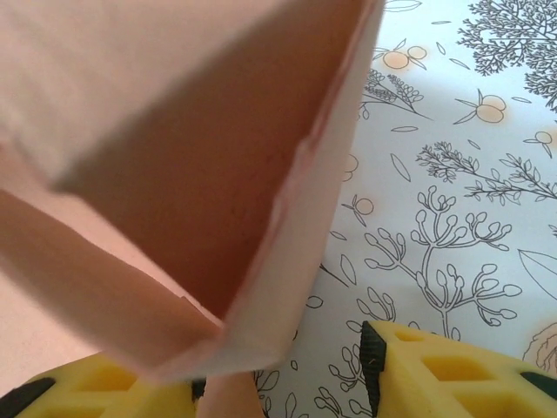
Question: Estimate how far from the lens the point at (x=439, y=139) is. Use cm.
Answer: 14.1

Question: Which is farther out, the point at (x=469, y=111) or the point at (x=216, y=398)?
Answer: point at (x=469, y=111)

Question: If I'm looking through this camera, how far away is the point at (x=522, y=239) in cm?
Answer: 12.3

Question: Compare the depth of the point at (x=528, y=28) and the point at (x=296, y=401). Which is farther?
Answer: point at (x=528, y=28)

